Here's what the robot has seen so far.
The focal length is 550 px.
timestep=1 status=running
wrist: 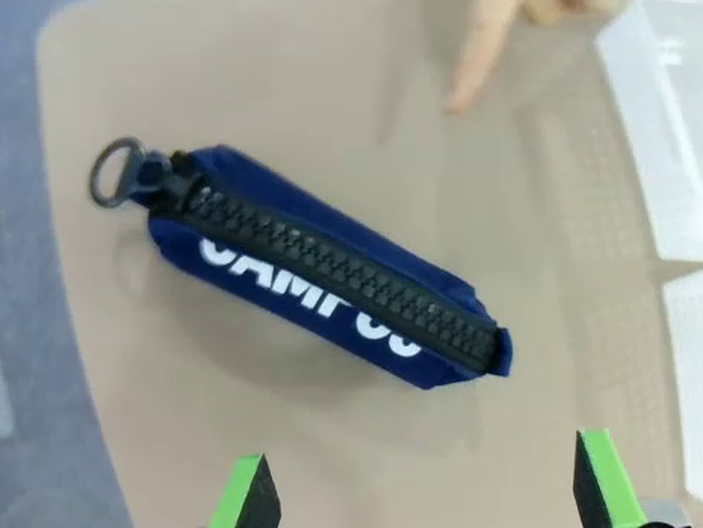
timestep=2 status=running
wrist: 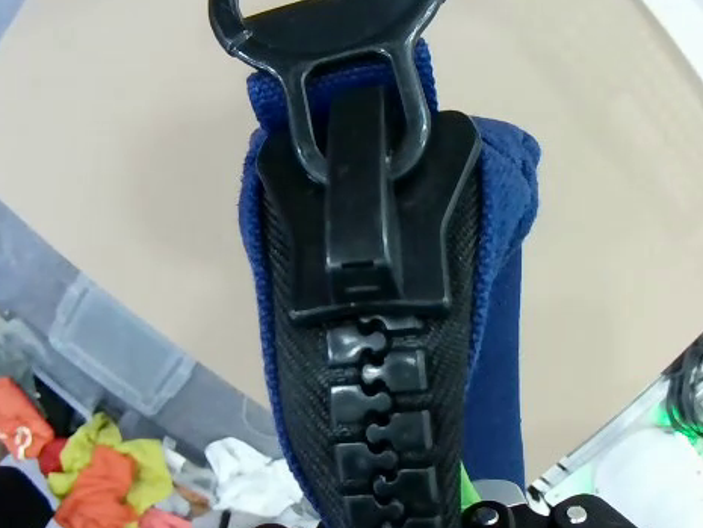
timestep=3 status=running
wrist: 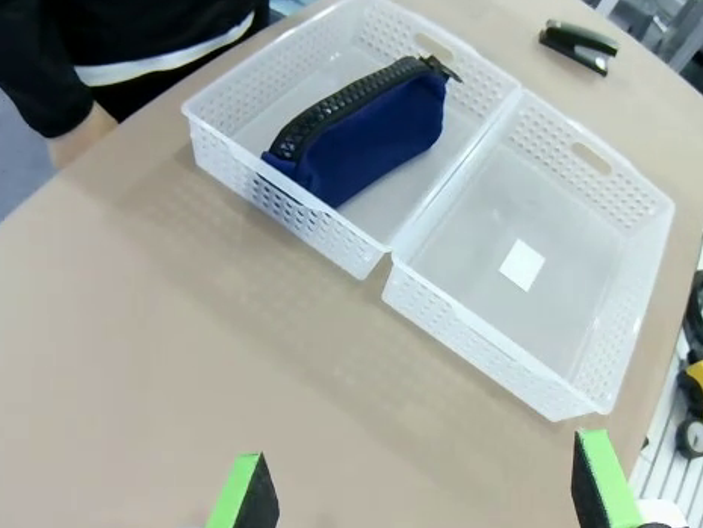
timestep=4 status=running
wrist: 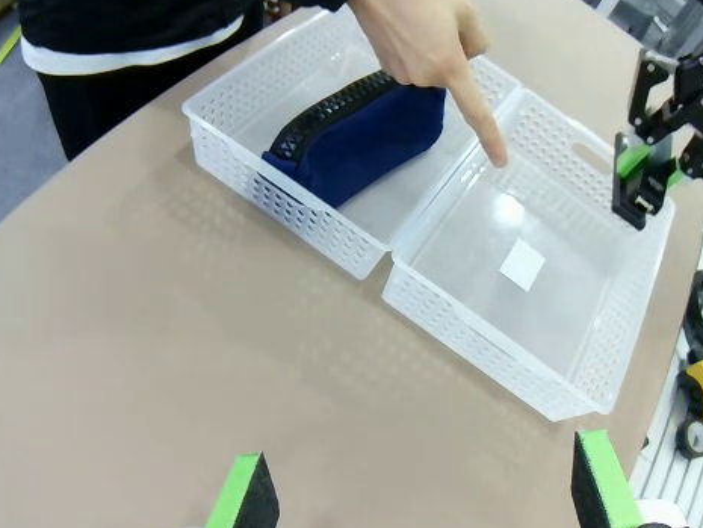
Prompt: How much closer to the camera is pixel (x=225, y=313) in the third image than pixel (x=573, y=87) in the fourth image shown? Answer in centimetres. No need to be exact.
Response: 28

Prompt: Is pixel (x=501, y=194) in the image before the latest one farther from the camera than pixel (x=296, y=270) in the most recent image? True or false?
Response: true

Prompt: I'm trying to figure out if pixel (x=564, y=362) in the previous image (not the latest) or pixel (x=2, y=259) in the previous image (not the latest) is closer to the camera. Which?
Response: pixel (x=2, y=259) in the previous image (not the latest)

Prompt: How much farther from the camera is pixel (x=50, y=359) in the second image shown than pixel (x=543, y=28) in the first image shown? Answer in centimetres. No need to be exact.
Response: 99

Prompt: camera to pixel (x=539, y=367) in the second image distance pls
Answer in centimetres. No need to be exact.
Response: 43

